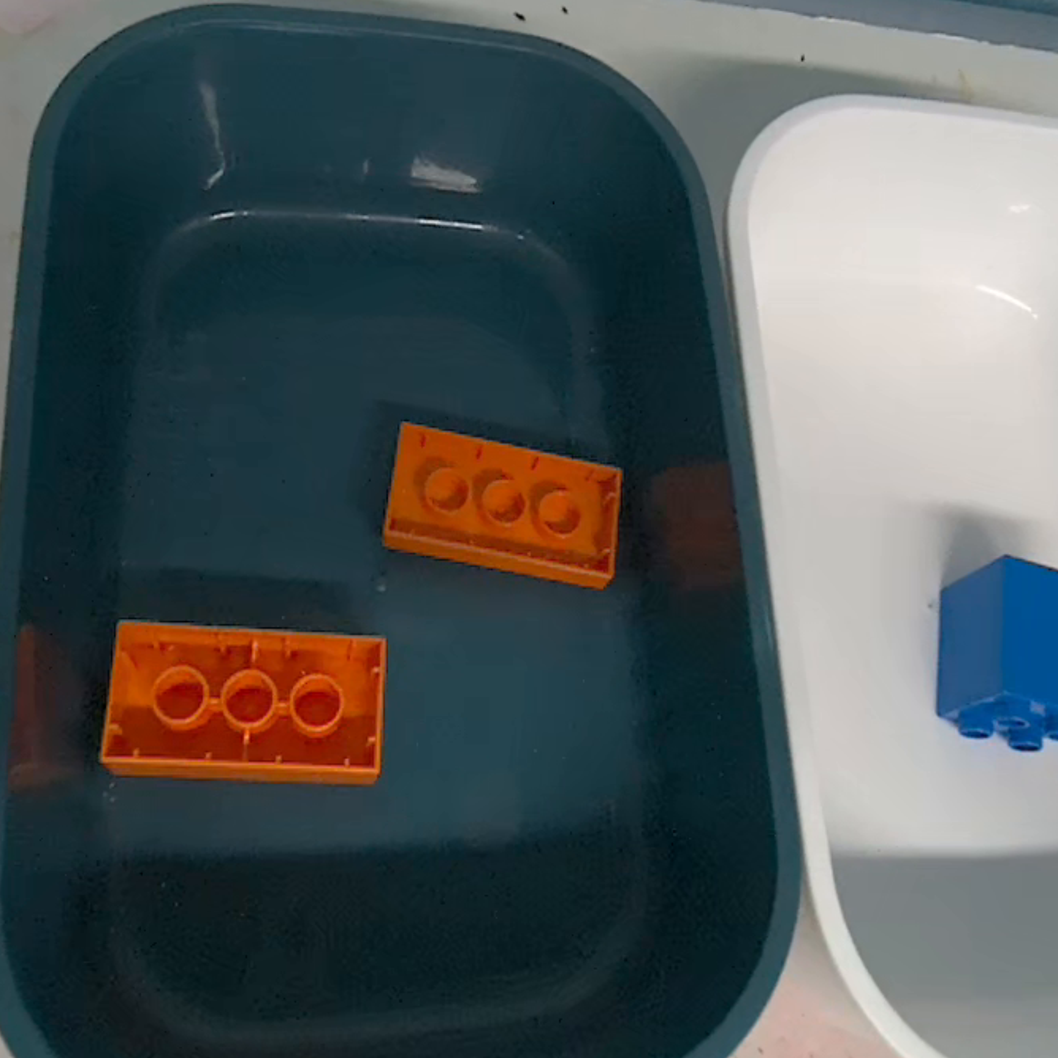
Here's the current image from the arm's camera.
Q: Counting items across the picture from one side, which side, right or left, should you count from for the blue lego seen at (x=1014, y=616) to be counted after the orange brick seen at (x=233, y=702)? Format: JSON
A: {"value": "left"}
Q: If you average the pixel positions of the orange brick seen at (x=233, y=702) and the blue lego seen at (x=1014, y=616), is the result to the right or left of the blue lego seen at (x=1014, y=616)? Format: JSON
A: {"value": "left"}
